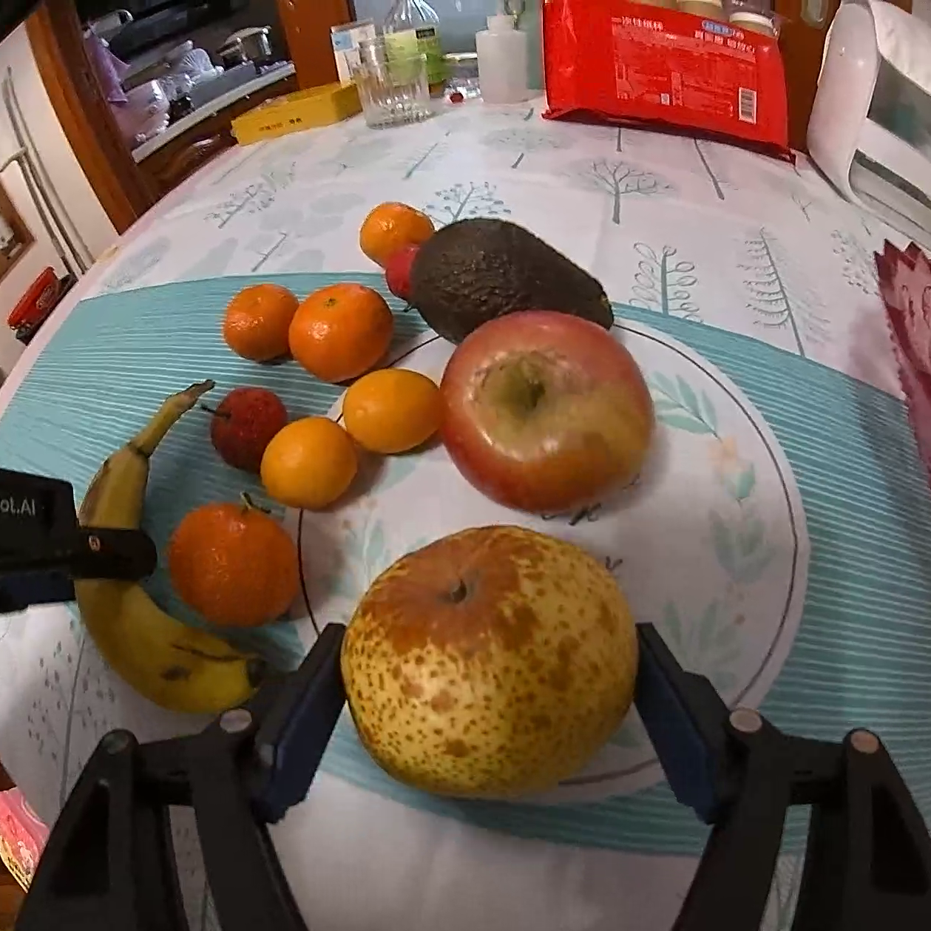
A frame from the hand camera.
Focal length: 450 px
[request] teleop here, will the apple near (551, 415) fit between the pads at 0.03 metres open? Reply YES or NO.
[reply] NO
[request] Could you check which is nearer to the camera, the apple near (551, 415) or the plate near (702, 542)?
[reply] apple
